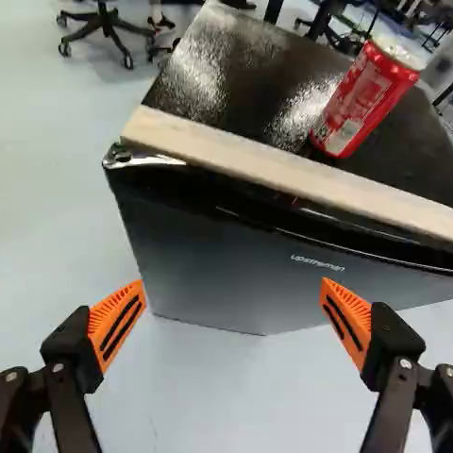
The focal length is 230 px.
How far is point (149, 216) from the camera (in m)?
0.22
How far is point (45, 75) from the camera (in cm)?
130.0
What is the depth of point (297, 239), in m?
0.23
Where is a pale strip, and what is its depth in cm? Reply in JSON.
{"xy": [299, 180], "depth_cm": 23.4}
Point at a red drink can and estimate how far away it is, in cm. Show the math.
Position in the image: (366, 103)
Edge pixels: (339, 84), (387, 114)
Apparent size = sqrt((387 - 339)^2 + (114 - 84)^2) = 57 px
Physical size ≈ 5.7 cm
Depth = focal length * physical size / apparent size = 230 * 5.7 / 57 = 23.0 cm
